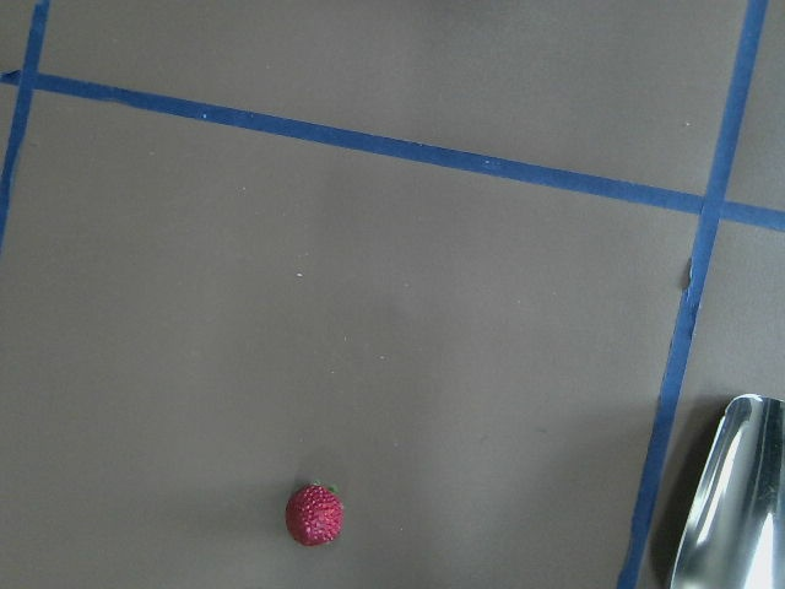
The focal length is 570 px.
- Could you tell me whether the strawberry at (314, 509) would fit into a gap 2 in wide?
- yep
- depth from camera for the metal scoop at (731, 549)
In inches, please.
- approximately 11.2 in
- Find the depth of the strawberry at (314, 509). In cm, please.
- approximately 30.2 cm
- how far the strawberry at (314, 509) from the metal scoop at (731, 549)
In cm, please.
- approximately 21.4 cm
